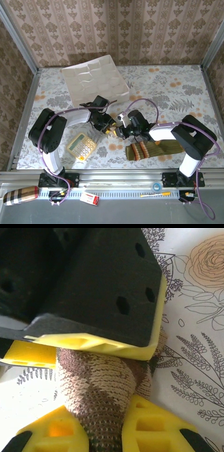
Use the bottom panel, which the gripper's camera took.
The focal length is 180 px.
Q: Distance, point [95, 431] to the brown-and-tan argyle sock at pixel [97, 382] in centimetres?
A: approx. 1.8cm
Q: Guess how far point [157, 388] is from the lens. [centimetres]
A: approx. 11.0cm
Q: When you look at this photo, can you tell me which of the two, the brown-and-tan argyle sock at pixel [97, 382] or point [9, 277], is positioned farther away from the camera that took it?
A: the brown-and-tan argyle sock at pixel [97, 382]
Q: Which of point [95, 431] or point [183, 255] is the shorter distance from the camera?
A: point [95, 431]
